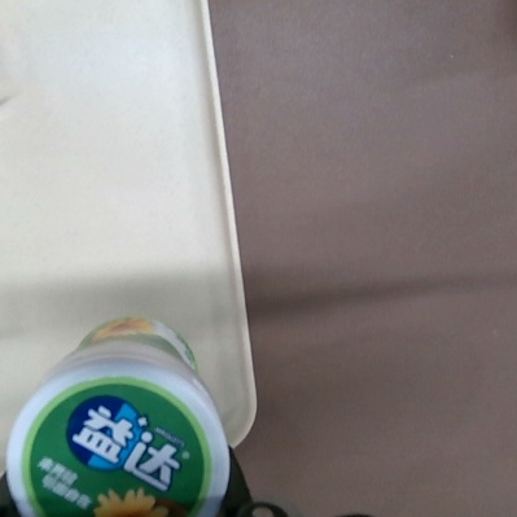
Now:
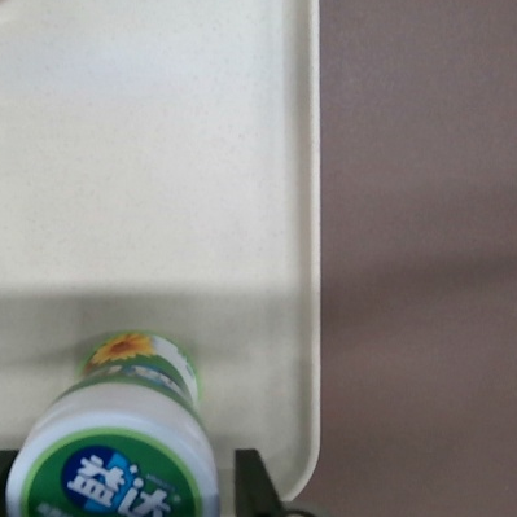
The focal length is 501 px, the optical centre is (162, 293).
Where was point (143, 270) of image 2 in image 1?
[118, 283]
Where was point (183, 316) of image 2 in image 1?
[150, 314]
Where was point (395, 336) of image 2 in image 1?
[309, 316]
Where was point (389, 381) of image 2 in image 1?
[308, 350]
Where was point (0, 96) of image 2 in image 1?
[5, 170]
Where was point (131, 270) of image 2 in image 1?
[110, 284]
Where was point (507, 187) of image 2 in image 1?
[379, 200]
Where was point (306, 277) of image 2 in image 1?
[236, 280]
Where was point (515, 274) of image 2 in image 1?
[393, 264]
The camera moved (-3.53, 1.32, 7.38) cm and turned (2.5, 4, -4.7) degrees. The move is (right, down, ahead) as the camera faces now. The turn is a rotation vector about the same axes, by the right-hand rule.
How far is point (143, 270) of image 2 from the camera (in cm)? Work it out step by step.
Match in image 1: (118, 283)
Lens distortion: small
Corrected for the turn = (118, 283) rotated by (-2.5, -4, 4.7) degrees = (83, 300)
Shift in x = 83 − 143 = -60 px
Pixels from centre = 83 − 162 = -79 px
Depth = (focal length × move right − pixels from centre × move ahead) / shift = (501 × (-3.53) − (-79) × 7.38) / (-60) = (-1768.53 − (-583.02)) / (-60) = -1185.51 / (-60) = 19.8 cm
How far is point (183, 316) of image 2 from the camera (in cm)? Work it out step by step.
Match in image 1: (150, 314)
Lens distortion: small
Corrected for the turn = (150, 314) rotated by (-2.5, -4, 4.7) degrees = (112, 334)
Shift in x = 112 − 183 = -71 px
Pixels from centre = 112 − 162 = -50 px
Depth = (focal length × move right − pixels from centre × move ahead) / shift = (501 × (-3.53) − (-50) × 7.38) / (-71) = (-1768.53 − (-369)) / (-71) = -1399.53 / (-71) = 19.7 cm
